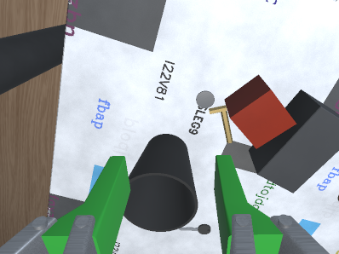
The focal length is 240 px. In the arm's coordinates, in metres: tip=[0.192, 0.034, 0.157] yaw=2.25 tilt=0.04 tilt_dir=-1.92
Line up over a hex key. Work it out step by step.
Hex key: pixel (224, 120)
Going straight down, the gripper lands at: (183, 73)
Error right in the picture ≈ 0.051 m
Error up in the picture ≈ -0.061 m
Picture right, in the arm's axes = (cos(yaw), sin(yaw)) = (cos(2.25), sin(2.25)) = (-0.628, 0.778)
Picture up, in the arm's axes = (-sin(yaw), cos(yaw)) = (-0.778, -0.628)
Move = error right × picture right + error up × picture up = 0.051 × (-0.628, 0.778) + (-0.061) × (-0.778, -0.628) = (0.015, 0.078) m
Target = tip + move = (0.192, 0.034) + (0.015, 0.078) = (0.207, 0.112) m
Distance to move = √(0.015² + 0.078²) = 0.079 m
Lined up already (within 0.02 m)? 0.079 ≥ 0.02, so no
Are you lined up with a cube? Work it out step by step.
Cube: pixel (258, 112)
Going straight down, the gripper lands at: (183, 73)
Error right in the picture ≈ 0.080 m
Error up in the picture ≈ -0.026 m
Picture right, in the arm's axes = (cos(yaw), sin(yaw)) = (cos(2.25), sin(2.25)) = (-0.628, 0.778)
Picture up, in the arm's axes = (-sin(yaw), cos(yaw)) = (-0.778, -0.628)
Move = error right × picture right + error up × picture up = 0.080 × (-0.628, 0.778) + (-0.026) × (-0.778, -0.628) = (-0.030, 0.079) m
Target = tip + move = (0.192, 0.034) + (-0.030, 0.079) = (0.162, 0.113) m
Distance to move = √((-0.030)² + 0.079²) = 0.085 m
Lined up (within 0.02 m)? 0.085 ≥ 0.02, so no
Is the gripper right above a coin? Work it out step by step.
Coin: pixel (205, 99)
Going straight down, the gripper lands at: (183, 73)
Error right in the picture ≈ 0.026 m
Error up in the picture ≈ -0.033 m
Picture right, in the arm's axes = (cos(yaw), sin(yaw)) = (cos(2.25), sin(2.25)) = (-0.628, 0.778)
Picture up, in the arm's axes = (-sin(yaw), cos(yaw)) = (-0.778, -0.628)
Move = error right × picture right + error up × picture up = 0.026 × (-0.628, 0.778) + (-0.033) × (-0.778, -0.628) = (0.009, 0.041) m
Target = tip + move = (0.192, 0.034) + (0.009, 0.041) = (0.201, 0.075) m
Distance to move = √(0.009² + 0.041²) = 0.042 m
Lined up (within 0.02 m)? 0.042 ≥ 0.02, so no
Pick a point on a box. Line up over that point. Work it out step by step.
Box: pixel (302, 143)
Going straight down, the gripper lands at: (183, 73)
Error right in the picture ≈ 0.134 m
Error up in the picture ≈ -0.065 m
Picture right, in the arm's axes = (cos(yaw), sin(yaw)) = (cos(2.25), sin(2.25)) = (-0.628, 0.778)
Picture up, in the arm's axes = (-sin(yaw), cos(yaw)) = (-0.778, -0.628)
Move = error right × picture right + error up × picture up = 0.134 × (-0.628, 0.778) + (-0.065) × (-0.778, -0.628) = (-0.034, 0.145) m
Target = tip + move = (0.192, 0.034) + (-0.034, 0.145) = (0.158, 0.179) m
Distance to move = √((-0.034)² + 0.145²) = 0.149 m
Lined up already (within 0.02 m)? 0.149 ≥ 0.02, so no
